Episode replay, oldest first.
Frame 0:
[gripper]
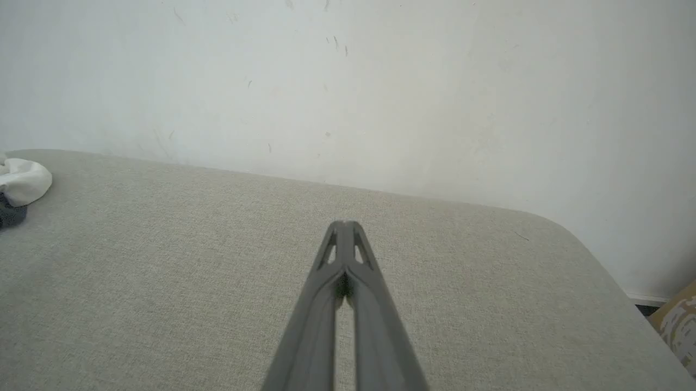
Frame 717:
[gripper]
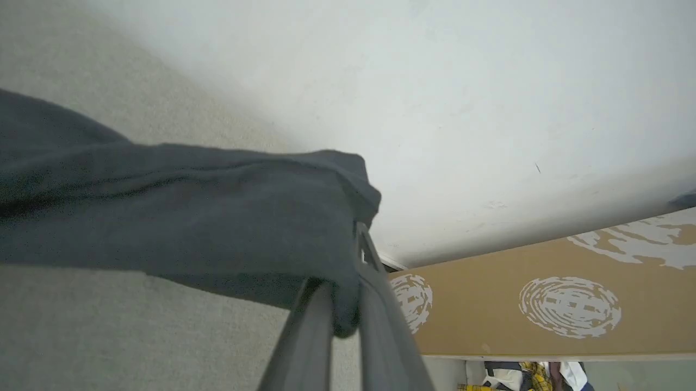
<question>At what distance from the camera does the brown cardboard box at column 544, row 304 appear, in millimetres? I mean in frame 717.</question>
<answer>569 mm</answer>
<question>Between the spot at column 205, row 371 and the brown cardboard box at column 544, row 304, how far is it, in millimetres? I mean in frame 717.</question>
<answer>662 mm</answer>
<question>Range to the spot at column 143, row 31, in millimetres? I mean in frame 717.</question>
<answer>335 mm</answer>
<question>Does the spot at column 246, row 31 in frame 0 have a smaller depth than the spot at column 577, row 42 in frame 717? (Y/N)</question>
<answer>N</answer>
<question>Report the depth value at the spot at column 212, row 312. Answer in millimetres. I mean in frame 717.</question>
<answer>216 mm</answer>
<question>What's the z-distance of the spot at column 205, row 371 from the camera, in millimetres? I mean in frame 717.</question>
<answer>198 mm</answer>
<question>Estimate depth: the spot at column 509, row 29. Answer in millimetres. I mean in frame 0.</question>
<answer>391 mm</answer>
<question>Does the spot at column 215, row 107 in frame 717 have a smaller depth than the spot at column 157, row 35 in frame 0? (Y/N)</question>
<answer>Y</answer>
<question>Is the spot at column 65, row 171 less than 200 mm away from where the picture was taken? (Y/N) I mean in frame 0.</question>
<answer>N</answer>
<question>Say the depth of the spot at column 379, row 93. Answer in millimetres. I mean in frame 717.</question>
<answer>389 mm</answer>
